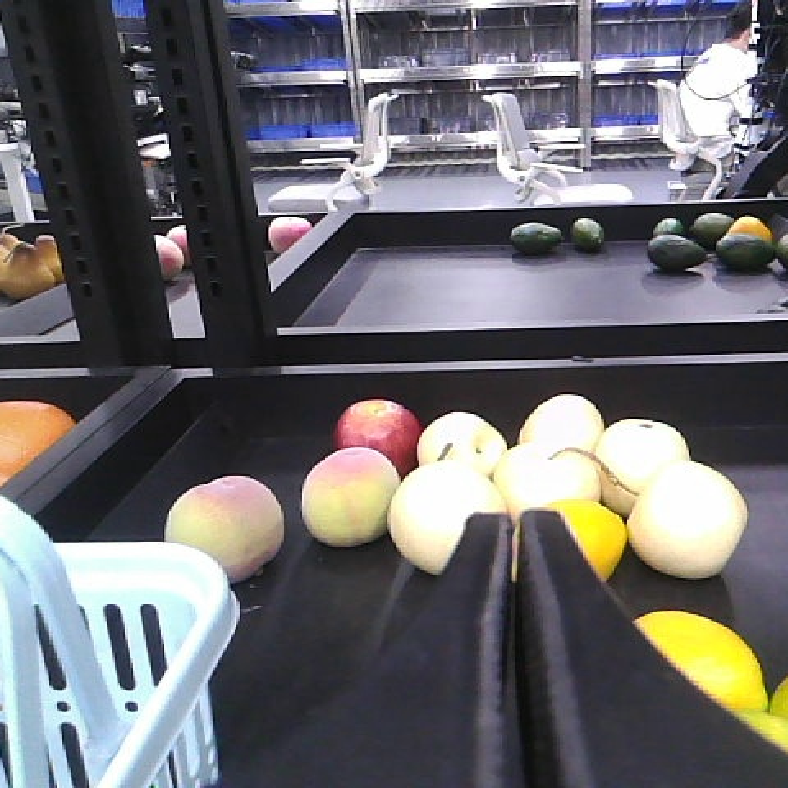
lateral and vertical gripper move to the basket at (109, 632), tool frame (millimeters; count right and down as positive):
-178, 173
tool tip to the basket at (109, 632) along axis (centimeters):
20.3
